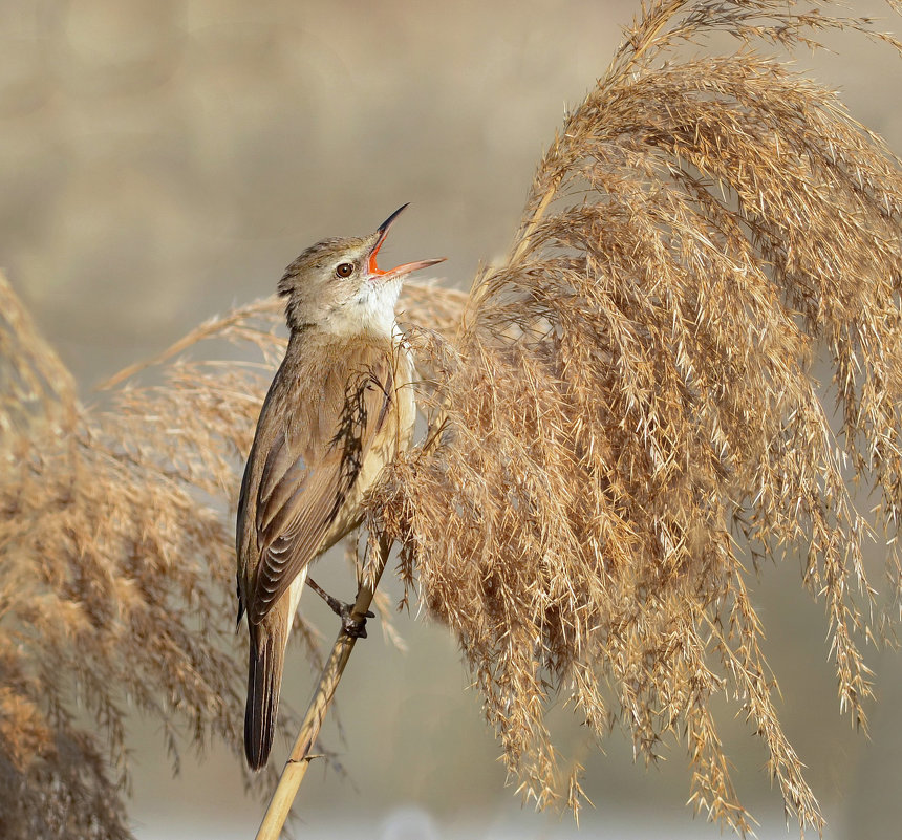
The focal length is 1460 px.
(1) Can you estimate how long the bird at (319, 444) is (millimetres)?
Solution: 180
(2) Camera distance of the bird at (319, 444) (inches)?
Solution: 18.0
